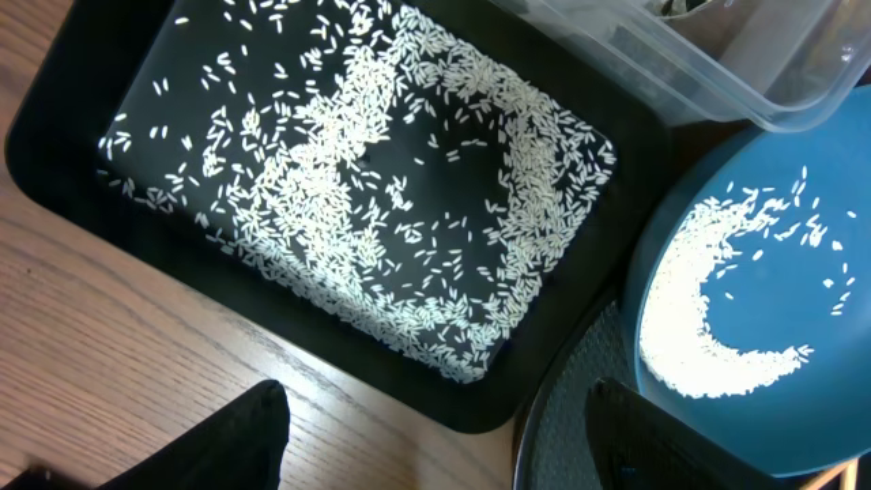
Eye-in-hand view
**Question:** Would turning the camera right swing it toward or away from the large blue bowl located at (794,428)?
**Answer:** toward

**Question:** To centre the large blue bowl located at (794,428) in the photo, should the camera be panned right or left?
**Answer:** right

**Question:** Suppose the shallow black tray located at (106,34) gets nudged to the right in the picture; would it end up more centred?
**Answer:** yes

